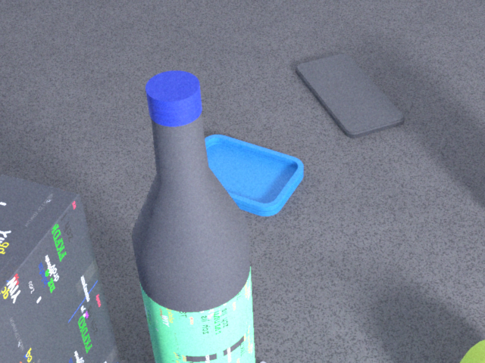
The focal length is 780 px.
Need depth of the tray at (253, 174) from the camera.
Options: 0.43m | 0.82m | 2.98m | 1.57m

0.82m

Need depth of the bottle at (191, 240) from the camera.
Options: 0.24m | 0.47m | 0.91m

0.47m

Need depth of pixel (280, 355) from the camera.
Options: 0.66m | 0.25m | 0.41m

0.66m

